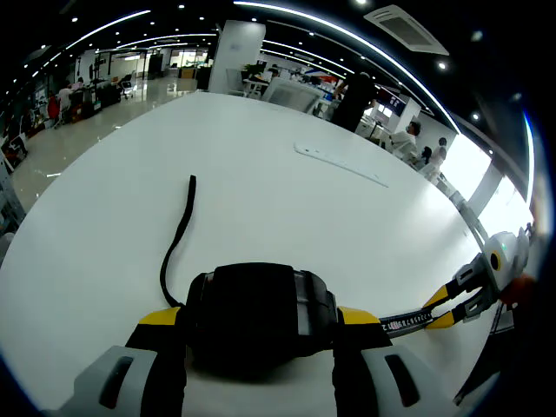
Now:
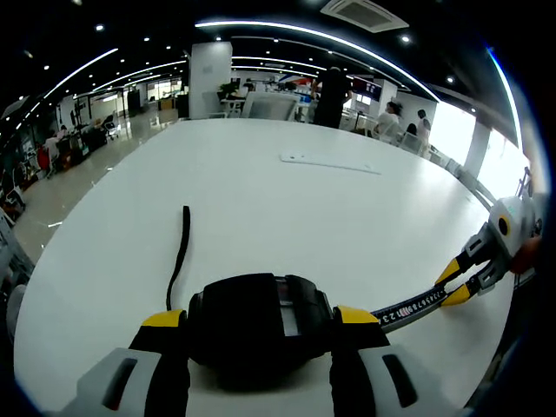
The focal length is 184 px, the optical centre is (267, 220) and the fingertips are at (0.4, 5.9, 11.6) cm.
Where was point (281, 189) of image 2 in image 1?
[291, 179]
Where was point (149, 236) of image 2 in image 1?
[151, 201]
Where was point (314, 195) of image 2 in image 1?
[322, 192]
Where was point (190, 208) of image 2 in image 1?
[197, 178]
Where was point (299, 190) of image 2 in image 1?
[308, 184]
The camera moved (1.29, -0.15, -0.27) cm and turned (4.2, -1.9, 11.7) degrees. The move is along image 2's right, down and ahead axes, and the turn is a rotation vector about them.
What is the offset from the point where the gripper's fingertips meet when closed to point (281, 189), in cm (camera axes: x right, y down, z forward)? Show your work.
Same point in image 1: (291, 179)
Lens distortion: small
Corrected for the turn = (291, 179) rotated by (-4.2, 1.9, -11.7) degrees = (289, 188)
Shift in x = 289 − 281 = 8 px, too small to triangulate
Depth by eye ≈ 30.1 cm
Right of the camera = (x − centre x) × depth / focal length = (281 − 267) × 30.1 / 184 = 2.3 cm
Down from the camera = (y − centre y) × depth / focal length = (189 − 220) × 30.1 / 184 = -5.1 cm
From the fingertips = (right, down, depth) − fingertips = (2.3, -5.1, 30.1) − (0.4, 5.9, 11.6) = (1.9, -11.0, 18.5) cm
If I closed now, would that point be between the fingertips? no
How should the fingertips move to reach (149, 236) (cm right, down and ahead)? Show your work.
Same point in image 1: (151, 201)
Lens distortion: significant, but it mostly cancels in the depth
Corrected for the turn = (151, 201) rotated by (-4.2, 1.9, -11.7) degrees = (159, 237)
Shift in x = 159 − 149 = 10 px
Pixels from centre = 159 − 267 = -108 px
Depth = (focal length × move right − pixels from centre × move ahead) / shift = (184 × 1.29 − (-108) × (-0.27)) / 10 = (237.36 − 29.16) / 10 = 208.2 / 10 = 20.8 cm
Right of the camera ≈ -15.6 cm
Down from the camera ≈ 2.1 cm
From the fingertips = (right, down, depth) − fingertips = (-15.6, 2.1, 20.8) − (0.4, 5.9, 11.6) = (-16.0, -3.8, 9.2) cm
If I closed now, would that point be between the fingertips? no
